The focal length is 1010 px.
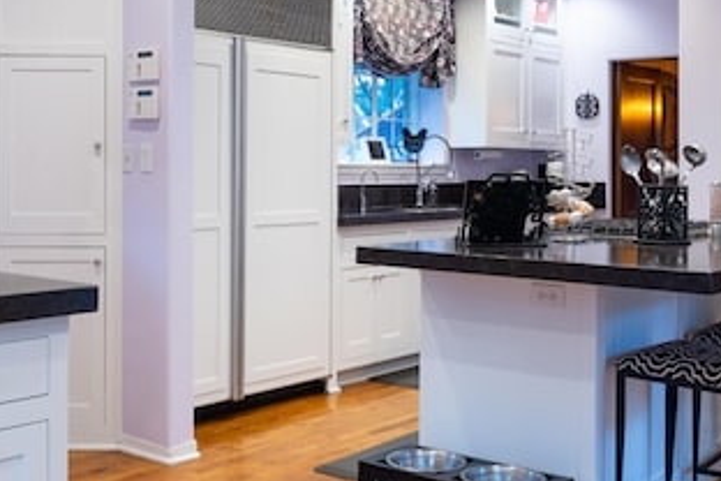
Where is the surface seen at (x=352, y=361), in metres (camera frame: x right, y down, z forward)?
(-0.04, 0.64, 5.39)

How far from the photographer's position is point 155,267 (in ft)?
13.0

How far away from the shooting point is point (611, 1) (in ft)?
24.5

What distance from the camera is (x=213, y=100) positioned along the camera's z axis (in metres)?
4.42

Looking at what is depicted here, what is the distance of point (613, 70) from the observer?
752cm

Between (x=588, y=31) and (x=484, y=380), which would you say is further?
(x=588, y=31)

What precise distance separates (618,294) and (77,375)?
2219 mm

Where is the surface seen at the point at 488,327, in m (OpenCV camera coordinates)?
(0.39, 0.26, 3.13)

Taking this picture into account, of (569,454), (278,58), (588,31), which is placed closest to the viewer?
(569,454)

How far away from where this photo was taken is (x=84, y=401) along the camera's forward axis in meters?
4.13

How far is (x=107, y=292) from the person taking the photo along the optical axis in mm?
4102

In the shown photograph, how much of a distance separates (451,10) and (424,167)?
1094 millimetres

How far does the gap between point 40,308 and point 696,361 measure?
1.87 meters

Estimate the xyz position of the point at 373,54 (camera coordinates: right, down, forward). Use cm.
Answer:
(8, -117, 628)

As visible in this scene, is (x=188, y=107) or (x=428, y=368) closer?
(x=428, y=368)

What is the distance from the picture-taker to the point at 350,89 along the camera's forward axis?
17.9ft

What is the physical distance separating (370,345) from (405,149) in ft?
5.72

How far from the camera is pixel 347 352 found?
535cm

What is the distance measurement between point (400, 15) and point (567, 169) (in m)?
2.10

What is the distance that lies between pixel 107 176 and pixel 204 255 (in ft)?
2.04

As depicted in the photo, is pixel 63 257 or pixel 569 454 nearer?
pixel 569 454

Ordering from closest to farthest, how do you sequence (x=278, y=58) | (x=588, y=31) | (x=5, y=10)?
(x=5, y=10) < (x=278, y=58) < (x=588, y=31)

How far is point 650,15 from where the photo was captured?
7270 mm
